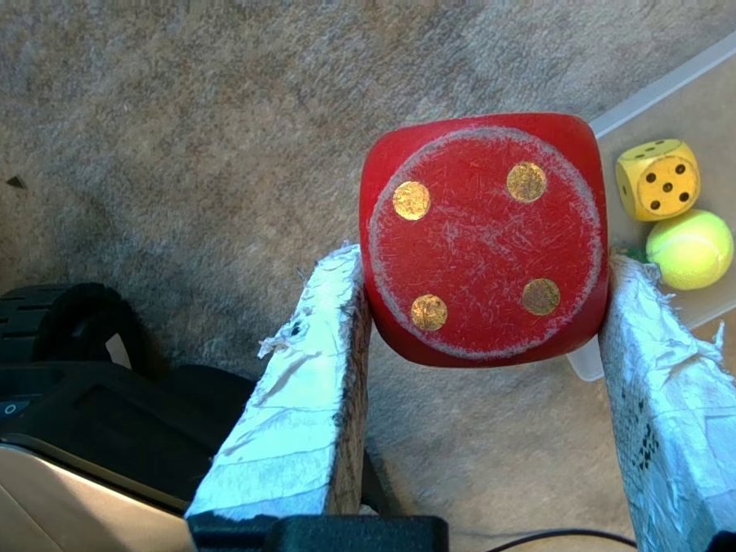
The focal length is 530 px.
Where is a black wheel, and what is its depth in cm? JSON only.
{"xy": [53, 321], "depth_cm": 40.3}
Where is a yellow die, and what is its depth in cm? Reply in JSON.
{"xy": [656, 170], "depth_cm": 38.8}
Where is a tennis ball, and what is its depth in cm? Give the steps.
Position in the image: (688, 240)
Edge pixels: (678, 216), (705, 286)
Size in the image = √((705 − 678)² + (286 − 216)²) = 75 px
Actual size ≈ 6.0 cm
Distance = focal length × actual size ÷ size in the image = 530 × 6.0 ÷ 75 = 42.4 cm
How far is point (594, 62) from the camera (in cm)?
40.7
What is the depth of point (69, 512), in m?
0.278
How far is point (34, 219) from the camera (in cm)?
46.5
